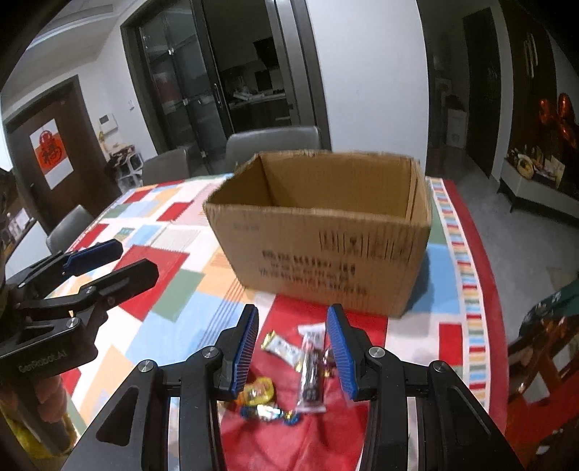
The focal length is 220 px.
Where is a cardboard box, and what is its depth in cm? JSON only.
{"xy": [326, 228], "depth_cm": 18.4}
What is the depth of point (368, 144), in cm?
116.4
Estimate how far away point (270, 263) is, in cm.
25.3
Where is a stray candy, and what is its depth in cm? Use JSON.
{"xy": [256, 393], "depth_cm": 20.0}
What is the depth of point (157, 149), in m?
1.633
